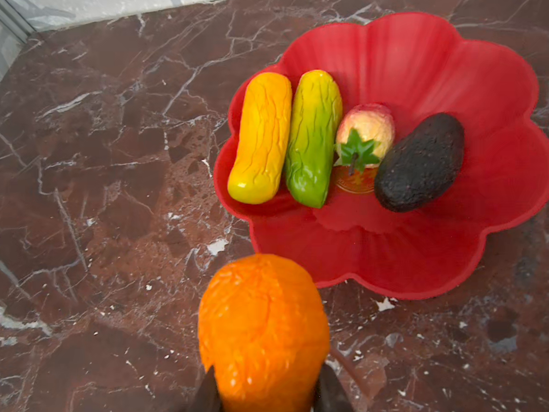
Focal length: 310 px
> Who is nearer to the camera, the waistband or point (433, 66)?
not found
